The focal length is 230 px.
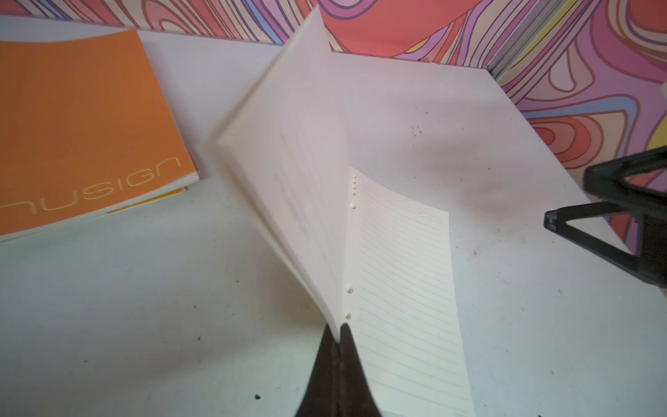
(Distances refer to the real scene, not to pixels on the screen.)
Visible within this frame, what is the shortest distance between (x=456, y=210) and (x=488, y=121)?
24.9 centimetres

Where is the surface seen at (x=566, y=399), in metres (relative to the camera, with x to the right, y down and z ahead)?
(0.239, 0.187, 0.240)

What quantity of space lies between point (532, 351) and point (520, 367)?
0.090 ft

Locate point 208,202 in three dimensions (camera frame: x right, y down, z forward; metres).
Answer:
(-0.127, -0.002, 0.235)

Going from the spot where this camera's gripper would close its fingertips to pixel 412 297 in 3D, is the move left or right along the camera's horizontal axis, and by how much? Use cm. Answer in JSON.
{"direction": "right", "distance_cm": 8.1}

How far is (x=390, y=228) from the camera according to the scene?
0.904ft

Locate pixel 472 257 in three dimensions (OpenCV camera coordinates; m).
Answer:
(0.171, 0.061, 0.290)

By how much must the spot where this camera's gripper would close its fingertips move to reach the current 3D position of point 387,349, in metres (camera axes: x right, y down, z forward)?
(0.047, 0.073, 0.118)

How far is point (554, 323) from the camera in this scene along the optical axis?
0.912ft

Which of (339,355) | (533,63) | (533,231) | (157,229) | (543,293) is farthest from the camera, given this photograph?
(533,63)

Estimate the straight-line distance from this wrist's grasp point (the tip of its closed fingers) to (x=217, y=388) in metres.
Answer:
0.14

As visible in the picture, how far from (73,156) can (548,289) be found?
0.53m

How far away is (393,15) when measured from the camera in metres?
0.44

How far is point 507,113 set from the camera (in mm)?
490

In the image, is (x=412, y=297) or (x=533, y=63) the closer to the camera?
(x=412, y=297)

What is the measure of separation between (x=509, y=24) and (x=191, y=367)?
0.79 meters

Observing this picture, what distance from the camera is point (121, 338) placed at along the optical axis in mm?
172

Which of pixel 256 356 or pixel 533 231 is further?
pixel 533 231

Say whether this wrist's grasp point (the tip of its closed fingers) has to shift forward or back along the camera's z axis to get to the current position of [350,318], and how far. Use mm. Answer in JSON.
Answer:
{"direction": "forward", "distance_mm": 120}

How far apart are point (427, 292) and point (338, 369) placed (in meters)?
0.21

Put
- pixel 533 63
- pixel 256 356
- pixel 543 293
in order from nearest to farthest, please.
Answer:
pixel 256 356
pixel 543 293
pixel 533 63

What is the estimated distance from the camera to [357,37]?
1.494 feet

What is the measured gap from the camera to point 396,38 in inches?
18.90

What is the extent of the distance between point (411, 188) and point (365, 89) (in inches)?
7.47

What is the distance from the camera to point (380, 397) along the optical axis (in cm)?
19.5

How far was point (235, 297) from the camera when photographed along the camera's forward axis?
20.3 cm

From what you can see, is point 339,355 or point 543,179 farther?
point 543,179
